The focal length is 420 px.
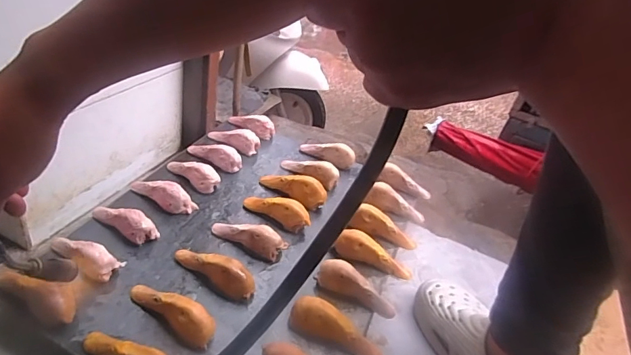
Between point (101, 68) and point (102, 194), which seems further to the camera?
point (102, 194)

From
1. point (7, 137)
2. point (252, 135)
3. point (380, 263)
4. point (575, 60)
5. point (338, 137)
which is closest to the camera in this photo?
point (575, 60)

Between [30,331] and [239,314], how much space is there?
321mm

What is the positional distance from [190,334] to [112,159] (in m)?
0.453

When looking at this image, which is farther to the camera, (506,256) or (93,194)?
(506,256)

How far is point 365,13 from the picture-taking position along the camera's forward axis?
183 millimetres

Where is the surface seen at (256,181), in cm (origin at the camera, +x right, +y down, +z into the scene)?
(-13.1, 1.0, 89.5)

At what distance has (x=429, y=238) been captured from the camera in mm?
962

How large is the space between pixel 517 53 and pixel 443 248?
32.12 inches

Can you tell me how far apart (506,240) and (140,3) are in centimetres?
122.1

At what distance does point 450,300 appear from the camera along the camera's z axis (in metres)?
0.742

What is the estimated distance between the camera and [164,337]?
1.824 feet

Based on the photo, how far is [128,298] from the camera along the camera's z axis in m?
0.586

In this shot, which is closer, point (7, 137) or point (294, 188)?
point (7, 137)

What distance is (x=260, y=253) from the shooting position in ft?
2.358

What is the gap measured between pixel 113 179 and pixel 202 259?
1.127ft

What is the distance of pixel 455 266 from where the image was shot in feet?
2.983

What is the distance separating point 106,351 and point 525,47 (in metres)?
0.555

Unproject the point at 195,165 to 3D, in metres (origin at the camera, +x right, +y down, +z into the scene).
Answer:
(-0.246, -0.023, 0.826)

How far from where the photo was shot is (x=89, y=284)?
1.921 ft

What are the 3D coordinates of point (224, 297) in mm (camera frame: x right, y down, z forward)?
(-141, 184, 626)

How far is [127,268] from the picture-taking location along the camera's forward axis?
0.630m

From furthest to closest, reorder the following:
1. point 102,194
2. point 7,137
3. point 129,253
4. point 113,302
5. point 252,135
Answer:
1. point 252,135
2. point 102,194
3. point 129,253
4. point 113,302
5. point 7,137
